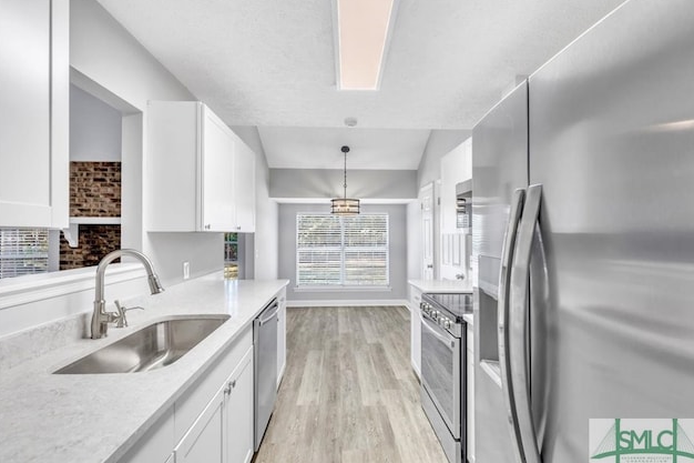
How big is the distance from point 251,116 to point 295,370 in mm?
2493

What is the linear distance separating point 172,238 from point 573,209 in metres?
2.45

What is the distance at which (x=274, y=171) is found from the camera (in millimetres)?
6279

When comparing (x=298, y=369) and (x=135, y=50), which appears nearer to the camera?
(x=135, y=50)

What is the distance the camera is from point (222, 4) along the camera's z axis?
1662 mm

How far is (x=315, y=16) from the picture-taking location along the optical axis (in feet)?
5.72

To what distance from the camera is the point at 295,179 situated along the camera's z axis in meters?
6.31

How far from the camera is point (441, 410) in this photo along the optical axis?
2240 mm

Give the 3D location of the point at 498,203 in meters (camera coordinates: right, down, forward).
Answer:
(0.41, -0.08, 0.94)

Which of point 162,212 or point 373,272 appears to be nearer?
point 162,212

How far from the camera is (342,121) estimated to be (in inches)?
125

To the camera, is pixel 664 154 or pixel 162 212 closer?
pixel 664 154

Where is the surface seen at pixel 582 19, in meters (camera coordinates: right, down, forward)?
(1.17, -1.05, 1.72)

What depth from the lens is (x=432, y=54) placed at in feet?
6.73

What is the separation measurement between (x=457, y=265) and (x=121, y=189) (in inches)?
127

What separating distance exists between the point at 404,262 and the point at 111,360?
6.00 meters

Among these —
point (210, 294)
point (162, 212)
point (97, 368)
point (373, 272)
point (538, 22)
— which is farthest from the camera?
point (373, 272)

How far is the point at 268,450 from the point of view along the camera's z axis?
7.32ft

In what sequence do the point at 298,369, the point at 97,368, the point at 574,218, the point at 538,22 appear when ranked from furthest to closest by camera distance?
the point at 298,369 > the point at 538,22 > the point at 97,368 > the point at 574,218

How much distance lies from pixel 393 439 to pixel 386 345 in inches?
80.7

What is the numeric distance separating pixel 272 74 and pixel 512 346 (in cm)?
219

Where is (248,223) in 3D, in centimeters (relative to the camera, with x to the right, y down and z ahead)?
(-94, -7, 333)

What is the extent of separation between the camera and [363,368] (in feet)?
11.9
